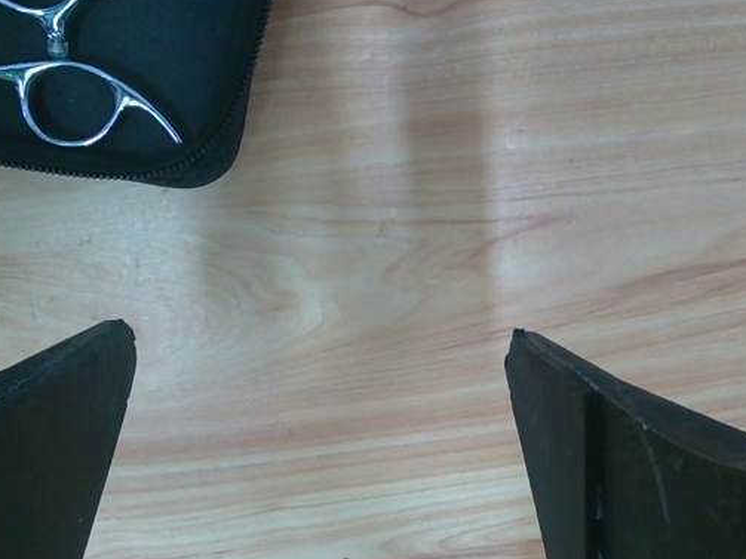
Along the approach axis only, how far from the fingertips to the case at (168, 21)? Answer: 67 millimeters
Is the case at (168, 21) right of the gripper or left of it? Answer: left
